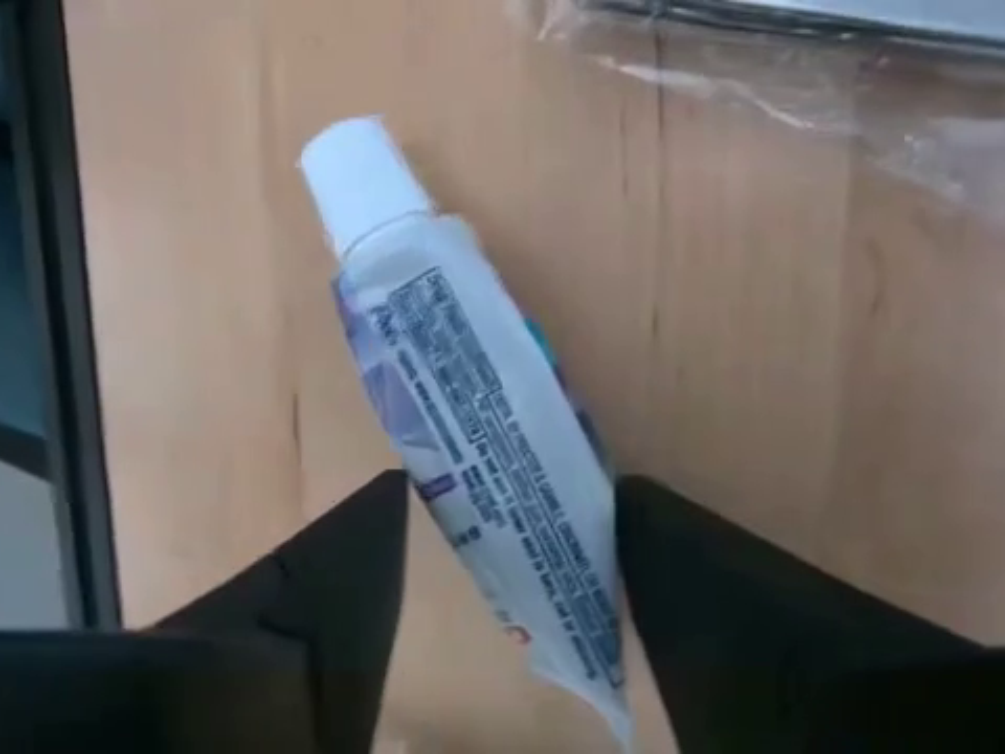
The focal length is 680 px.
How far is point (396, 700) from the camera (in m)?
0.13
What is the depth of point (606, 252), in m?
0.10
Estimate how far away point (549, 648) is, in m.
0.09
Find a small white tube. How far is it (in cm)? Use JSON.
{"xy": [470, 472], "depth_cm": 8.9}
